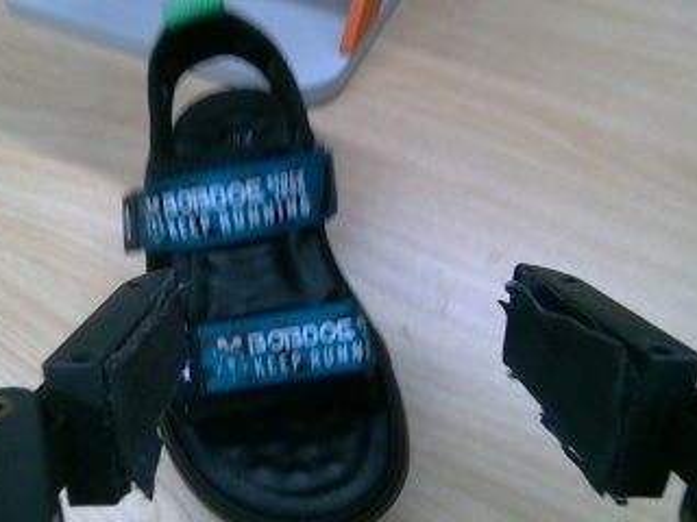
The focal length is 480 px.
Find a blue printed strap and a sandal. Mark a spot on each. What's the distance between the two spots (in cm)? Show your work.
Blue printed strap: at (258, 201), depth ≈ 12.5 cm
Sandal: at (282, 425), depth ≈ 14.3 cm
Offset across the image ≈ 6.6 cm
Depth offset = 14.3 − 12.5 = 1.8 cm
Straight-line distance = √(offset across the image² + depth offset²) = √(6.6² + 1.8²) = 6.8 cm
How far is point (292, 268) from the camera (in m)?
0.13
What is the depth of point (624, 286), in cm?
19.8
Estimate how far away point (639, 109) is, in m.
0.24
